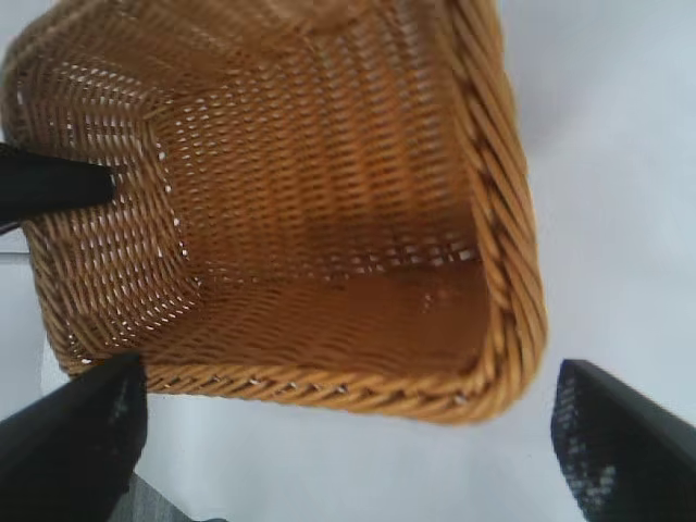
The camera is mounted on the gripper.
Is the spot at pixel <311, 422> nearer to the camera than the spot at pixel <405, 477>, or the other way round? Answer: the spot at pixel <405, 477>
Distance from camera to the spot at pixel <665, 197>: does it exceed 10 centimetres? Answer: yes
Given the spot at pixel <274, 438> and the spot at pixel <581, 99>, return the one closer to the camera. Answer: the spot at pixel <581, 99>
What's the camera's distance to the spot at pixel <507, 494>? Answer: 29.4 centimetres
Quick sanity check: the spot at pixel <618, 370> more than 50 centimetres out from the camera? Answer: no
